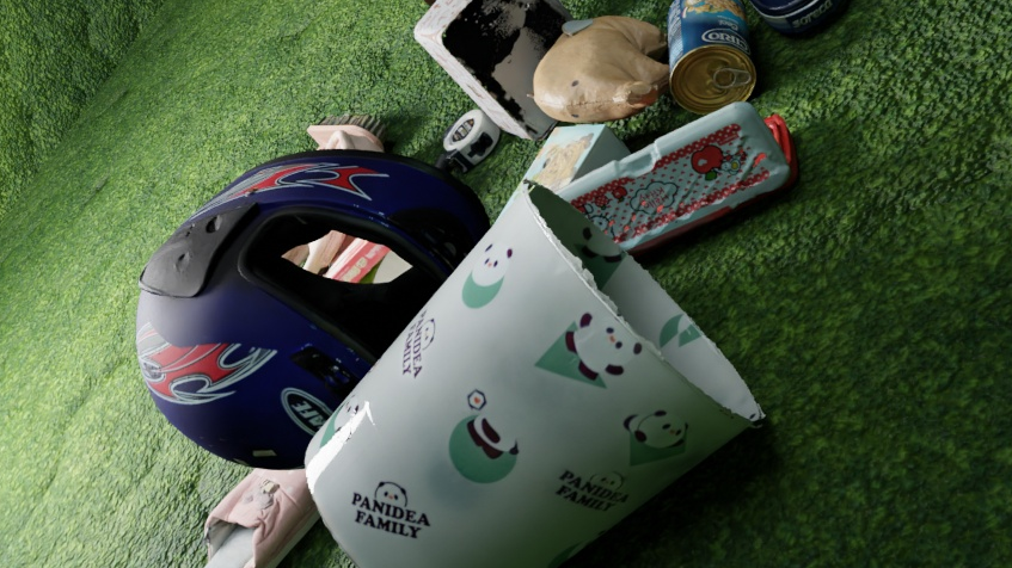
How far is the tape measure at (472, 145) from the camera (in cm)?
127.5
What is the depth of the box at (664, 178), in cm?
92.1
